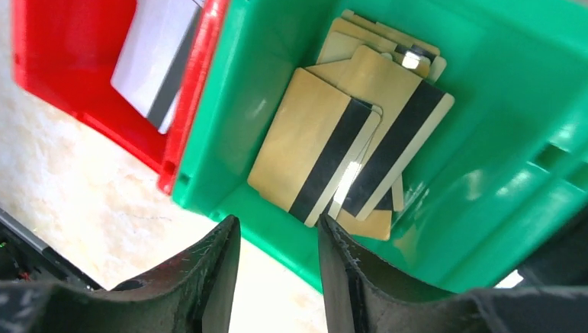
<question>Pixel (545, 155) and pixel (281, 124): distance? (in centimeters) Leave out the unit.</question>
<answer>13.2</answer>
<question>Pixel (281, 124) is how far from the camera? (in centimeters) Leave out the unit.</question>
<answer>19.9</answer>
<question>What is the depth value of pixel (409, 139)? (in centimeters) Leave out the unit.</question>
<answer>17.2</answer>
